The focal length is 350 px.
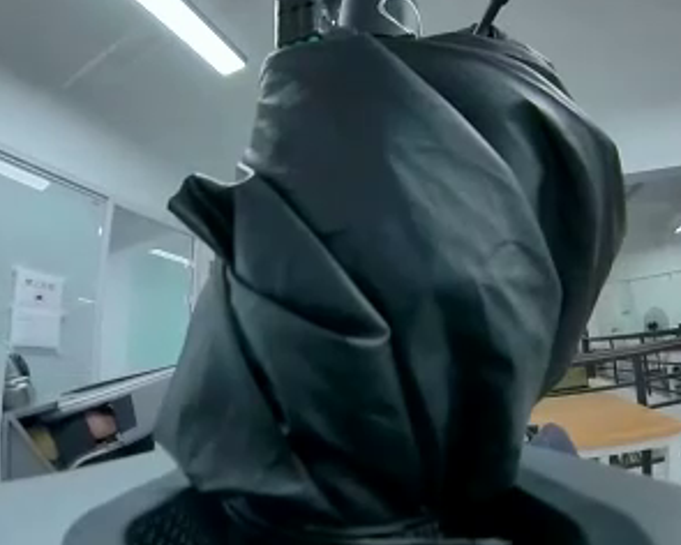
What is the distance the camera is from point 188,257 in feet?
10.65

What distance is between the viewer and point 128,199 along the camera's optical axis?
2577mm

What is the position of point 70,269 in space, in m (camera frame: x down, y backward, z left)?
(-0.011, -2.123, 1.909)

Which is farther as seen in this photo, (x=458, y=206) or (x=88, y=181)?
(x=88, y=181)

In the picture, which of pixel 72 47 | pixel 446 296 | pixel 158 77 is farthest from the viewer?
pixel 158 77

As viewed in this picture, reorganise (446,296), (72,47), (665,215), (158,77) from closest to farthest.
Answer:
(446,296) → (72,47) → (158,77) → (665,215)

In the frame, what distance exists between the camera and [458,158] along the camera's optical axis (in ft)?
0.21

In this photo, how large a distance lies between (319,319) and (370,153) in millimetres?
34

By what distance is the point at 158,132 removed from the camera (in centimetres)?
279.9

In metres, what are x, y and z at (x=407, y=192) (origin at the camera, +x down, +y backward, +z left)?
(-0.015, -0.064, -0.013)

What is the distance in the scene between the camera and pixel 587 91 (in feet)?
7.61

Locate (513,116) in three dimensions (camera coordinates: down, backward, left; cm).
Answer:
(-3.5, -6.9, -3.9)

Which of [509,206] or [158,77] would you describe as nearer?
[509,206]

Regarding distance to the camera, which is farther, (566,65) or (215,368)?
(566,65)

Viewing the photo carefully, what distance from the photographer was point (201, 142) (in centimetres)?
311.2

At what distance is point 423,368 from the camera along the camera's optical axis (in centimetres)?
6.5

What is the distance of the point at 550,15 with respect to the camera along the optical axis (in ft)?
7.22

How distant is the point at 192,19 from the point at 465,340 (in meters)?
2.17

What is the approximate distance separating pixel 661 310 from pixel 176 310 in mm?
6407

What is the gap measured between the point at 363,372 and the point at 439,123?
0.166ft

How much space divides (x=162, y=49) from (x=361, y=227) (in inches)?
108.58

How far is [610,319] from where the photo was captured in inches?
177.85

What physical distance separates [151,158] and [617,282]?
20.458 ft
